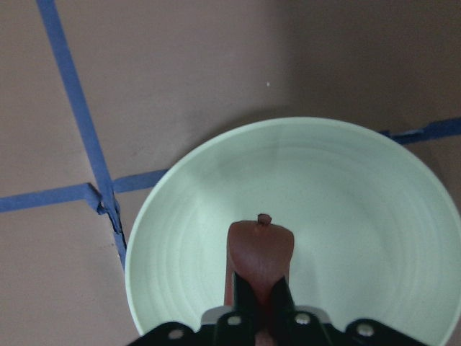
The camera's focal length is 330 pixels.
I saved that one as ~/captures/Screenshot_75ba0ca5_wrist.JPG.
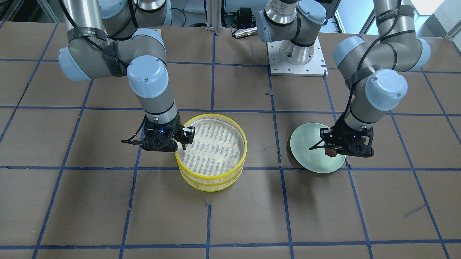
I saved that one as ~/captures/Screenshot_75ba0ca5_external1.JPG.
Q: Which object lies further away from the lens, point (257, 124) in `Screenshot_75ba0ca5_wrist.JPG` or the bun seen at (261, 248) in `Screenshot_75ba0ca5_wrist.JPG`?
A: point (257, 124) in `Screenshot_75ba0ca5_wrist.JPG`
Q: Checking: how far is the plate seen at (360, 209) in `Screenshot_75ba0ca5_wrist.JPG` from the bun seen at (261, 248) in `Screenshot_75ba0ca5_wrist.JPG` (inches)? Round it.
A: 3
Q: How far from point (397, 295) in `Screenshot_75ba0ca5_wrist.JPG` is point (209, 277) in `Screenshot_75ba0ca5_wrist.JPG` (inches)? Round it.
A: 5
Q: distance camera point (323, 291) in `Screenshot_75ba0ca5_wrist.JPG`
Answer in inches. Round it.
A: 9
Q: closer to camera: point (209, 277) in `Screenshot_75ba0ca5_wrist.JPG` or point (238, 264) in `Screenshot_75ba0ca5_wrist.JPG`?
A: point (238, 264) in `Screenshot_75ba0ca5_wrist.JPG`
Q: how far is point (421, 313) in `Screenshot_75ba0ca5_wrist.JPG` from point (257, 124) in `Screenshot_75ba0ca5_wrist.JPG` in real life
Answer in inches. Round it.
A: 6
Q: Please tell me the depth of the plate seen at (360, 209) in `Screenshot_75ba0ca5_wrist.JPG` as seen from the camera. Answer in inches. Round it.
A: 8
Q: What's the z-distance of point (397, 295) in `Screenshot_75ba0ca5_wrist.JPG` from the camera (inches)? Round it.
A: 8
